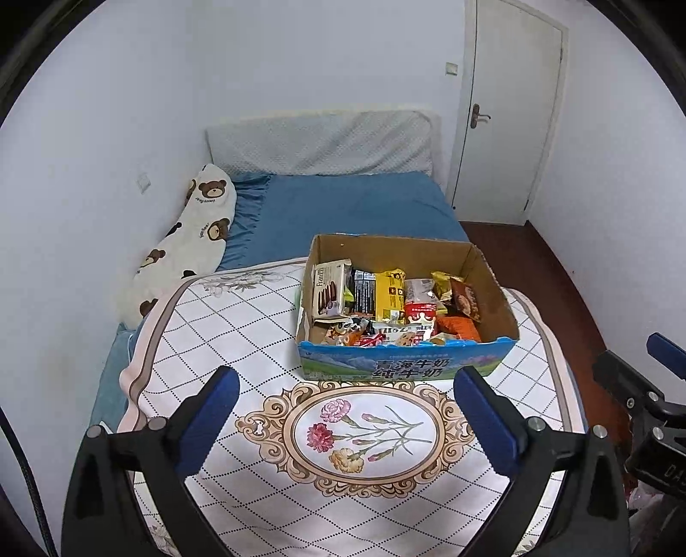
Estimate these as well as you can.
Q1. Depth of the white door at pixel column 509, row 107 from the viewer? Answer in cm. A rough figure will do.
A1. 120

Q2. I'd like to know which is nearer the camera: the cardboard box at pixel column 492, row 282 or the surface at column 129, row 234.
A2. cardboard box at pixel column 492, row 282

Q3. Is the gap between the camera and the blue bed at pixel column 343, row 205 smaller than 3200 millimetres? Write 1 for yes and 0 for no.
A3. 1

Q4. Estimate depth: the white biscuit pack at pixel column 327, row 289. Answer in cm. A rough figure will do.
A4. 45

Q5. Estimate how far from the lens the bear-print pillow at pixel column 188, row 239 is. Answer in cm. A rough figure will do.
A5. 105

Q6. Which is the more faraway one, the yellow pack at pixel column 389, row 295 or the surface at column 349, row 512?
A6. yellow pack at pixel column 389, row 295

